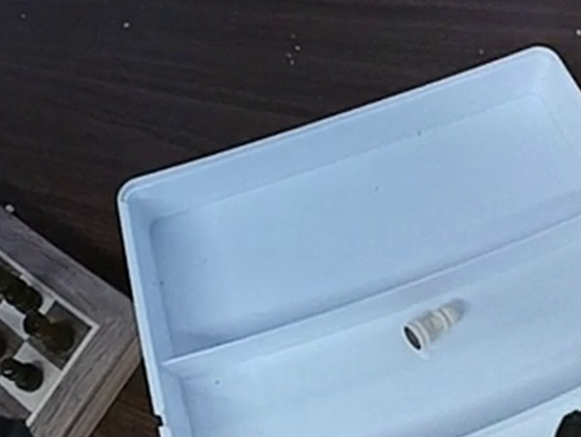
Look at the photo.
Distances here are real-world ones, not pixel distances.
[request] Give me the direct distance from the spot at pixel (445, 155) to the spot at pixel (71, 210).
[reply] 240mm
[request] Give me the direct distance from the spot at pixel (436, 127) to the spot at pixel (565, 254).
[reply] 111mm
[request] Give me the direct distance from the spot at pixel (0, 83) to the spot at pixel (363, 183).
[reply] 305mm
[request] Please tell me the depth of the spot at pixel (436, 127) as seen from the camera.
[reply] 378mm
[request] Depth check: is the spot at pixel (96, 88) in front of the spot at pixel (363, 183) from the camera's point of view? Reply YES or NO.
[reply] NO
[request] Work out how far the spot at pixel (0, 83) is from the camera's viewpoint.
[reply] 466mm
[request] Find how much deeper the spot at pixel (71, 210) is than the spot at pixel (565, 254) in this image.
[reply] 70mm
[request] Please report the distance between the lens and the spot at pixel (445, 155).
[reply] 370mm
